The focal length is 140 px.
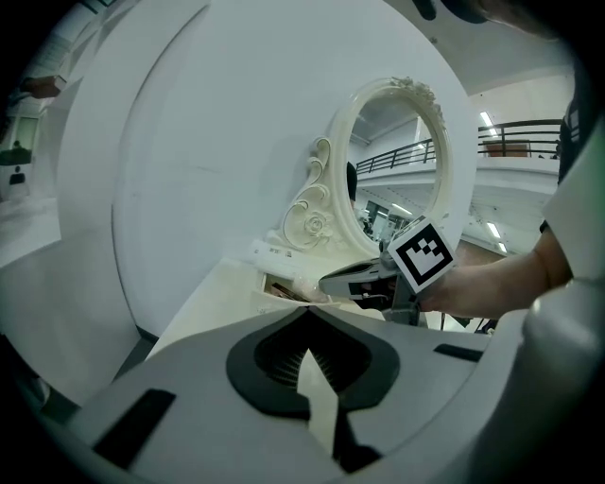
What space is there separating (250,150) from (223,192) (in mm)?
140

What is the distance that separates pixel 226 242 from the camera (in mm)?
404

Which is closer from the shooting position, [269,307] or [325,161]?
[269,307]

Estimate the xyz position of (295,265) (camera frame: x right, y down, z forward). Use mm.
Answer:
(-20, 59, 334)

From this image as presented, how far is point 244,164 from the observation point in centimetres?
35.1

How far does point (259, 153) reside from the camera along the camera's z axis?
347 mm

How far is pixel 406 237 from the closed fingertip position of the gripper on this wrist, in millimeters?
124

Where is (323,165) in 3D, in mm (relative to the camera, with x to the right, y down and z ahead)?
(53, -199, 354)

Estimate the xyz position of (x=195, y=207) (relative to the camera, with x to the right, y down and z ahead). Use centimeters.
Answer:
(-32.6, -9.9, 36.3)

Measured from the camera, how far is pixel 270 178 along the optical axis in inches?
14.57

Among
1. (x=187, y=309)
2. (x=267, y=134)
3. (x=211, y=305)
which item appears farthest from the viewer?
(x=267, y=134)

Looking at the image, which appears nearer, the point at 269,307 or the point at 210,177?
the point at 269,307

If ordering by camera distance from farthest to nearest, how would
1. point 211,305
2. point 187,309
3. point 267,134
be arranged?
point 267,134
point 211,305
point 187,309

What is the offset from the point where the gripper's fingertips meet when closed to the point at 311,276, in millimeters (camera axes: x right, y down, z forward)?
(9, 28, 203)

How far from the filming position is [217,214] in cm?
37.9

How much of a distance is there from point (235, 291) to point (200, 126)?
478mm

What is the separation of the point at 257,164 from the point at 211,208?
0.606ft

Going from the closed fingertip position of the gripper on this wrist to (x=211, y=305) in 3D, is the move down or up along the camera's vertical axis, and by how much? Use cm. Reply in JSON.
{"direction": "down", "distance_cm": 7.8}

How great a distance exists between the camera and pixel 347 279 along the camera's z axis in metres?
0.20

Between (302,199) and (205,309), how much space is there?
13.47 inches

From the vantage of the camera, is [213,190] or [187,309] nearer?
[187,309]

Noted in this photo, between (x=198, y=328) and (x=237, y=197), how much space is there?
33.1cm

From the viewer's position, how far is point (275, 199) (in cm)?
38.8

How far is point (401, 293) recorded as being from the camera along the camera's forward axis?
146mm

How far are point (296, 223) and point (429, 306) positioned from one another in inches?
13.40

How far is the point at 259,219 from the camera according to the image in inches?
15.69

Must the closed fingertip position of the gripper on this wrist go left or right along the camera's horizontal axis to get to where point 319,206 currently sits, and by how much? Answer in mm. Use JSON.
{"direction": "right", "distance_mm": 35}
